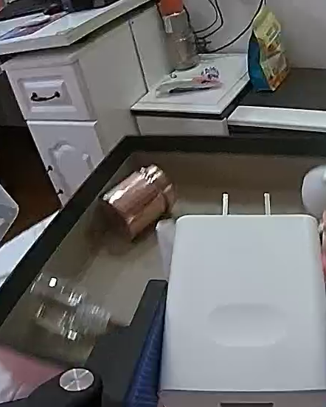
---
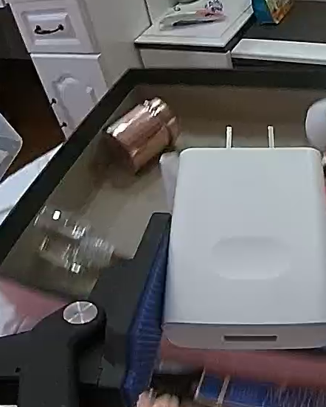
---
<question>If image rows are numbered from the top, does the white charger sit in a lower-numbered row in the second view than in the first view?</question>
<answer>Yes.</answer>
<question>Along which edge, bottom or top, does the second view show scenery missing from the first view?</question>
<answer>Bottom.</answer>
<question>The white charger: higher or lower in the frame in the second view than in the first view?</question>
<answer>Higher.</answer>
